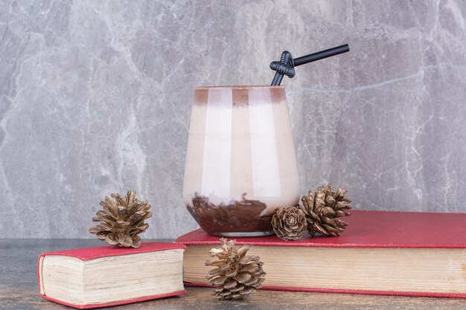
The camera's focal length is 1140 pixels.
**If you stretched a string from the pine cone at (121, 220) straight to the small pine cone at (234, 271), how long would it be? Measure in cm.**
8.7

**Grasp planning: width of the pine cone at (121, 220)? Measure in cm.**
4.2

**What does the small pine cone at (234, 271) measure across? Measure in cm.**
3.9

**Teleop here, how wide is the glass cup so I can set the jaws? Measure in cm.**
7.9

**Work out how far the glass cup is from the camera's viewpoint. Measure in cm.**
82.0

